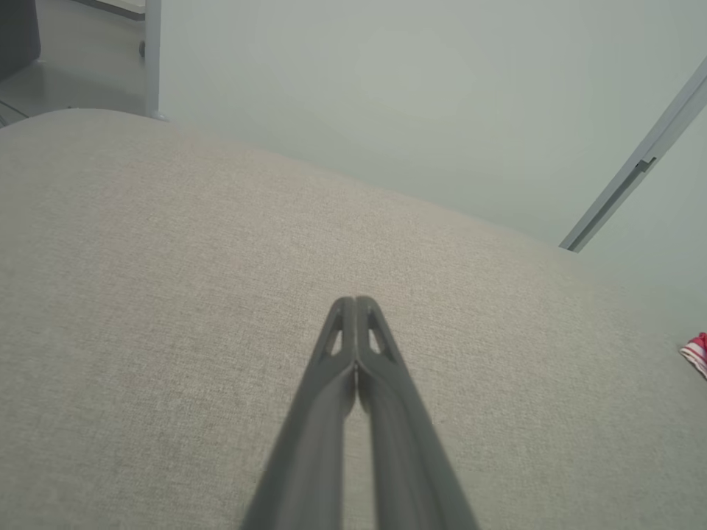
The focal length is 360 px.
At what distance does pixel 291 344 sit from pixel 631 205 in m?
0.920

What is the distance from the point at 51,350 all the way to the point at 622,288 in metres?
0.609

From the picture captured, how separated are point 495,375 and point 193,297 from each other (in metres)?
0.225

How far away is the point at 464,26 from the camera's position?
0.643 metres

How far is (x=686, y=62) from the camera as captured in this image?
2.114 feet

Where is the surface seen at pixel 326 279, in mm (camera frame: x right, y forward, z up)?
(-22, 292, -12)

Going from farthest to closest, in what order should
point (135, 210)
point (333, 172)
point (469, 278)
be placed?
point (333, 172), point (469, 278), point (135, 210)

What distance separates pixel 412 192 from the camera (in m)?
0.835

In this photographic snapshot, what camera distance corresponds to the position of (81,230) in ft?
0.854

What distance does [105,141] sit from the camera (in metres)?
0.374

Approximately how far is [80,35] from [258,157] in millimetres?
2134

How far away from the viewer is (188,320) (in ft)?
0.745

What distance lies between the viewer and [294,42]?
678 millimetres

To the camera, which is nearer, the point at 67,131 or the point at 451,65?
the point at 67,131

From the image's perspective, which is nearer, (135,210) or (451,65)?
(135,210)

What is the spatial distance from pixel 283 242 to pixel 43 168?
0.706 feet

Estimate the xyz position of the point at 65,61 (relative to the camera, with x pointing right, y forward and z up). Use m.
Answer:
(-1.224, 1.541, 0.869)

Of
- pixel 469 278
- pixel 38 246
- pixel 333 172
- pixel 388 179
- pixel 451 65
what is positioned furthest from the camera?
pixel 388 179

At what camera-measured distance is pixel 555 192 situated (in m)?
0.813

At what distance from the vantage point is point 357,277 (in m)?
0.307

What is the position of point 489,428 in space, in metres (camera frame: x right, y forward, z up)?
(0.091, 0.234, -0.110)

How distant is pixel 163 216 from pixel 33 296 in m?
0.109

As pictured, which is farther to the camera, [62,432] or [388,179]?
[388,179]
